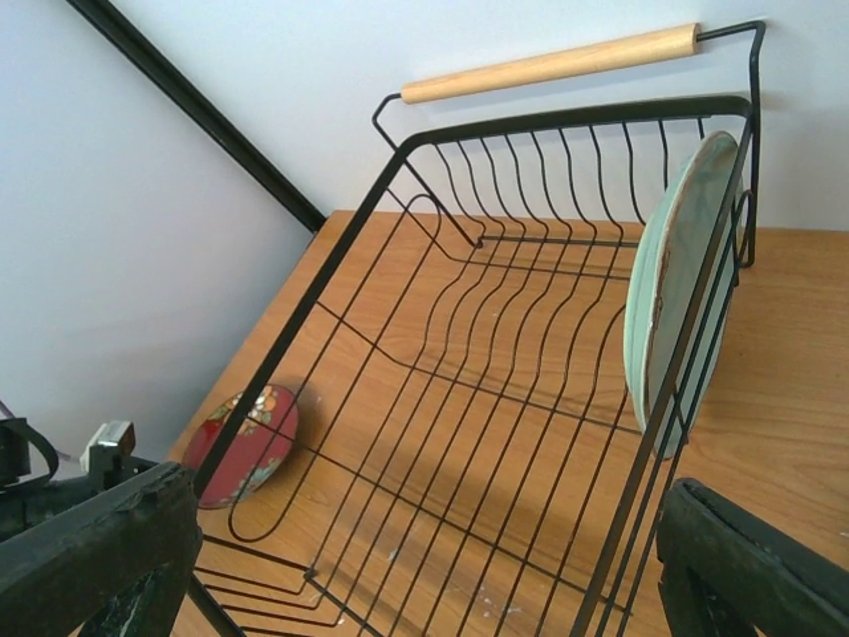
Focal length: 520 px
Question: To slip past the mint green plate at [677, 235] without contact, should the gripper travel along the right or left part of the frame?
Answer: left

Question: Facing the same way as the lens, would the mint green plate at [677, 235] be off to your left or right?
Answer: right

